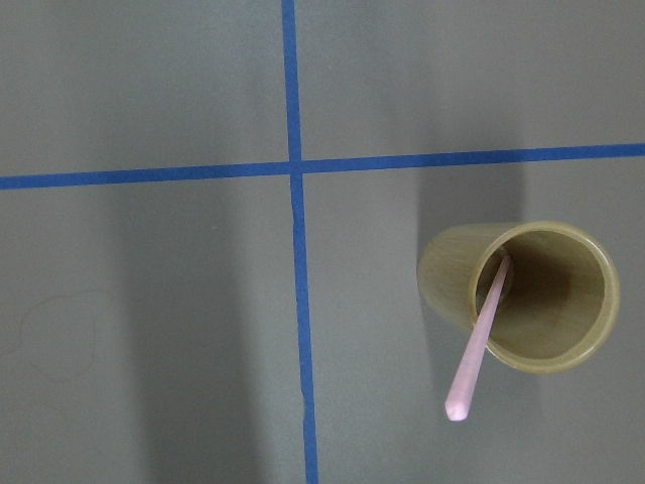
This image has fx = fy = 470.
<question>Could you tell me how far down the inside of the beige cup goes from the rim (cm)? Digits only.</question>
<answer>11.9</answer>
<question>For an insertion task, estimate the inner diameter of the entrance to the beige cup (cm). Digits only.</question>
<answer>7.4</answer>
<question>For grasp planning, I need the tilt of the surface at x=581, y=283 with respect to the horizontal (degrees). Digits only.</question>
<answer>90</answer>
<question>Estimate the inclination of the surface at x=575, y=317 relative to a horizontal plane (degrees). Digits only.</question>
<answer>90</answer>
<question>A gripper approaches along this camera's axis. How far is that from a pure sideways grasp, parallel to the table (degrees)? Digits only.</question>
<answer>87</answer>
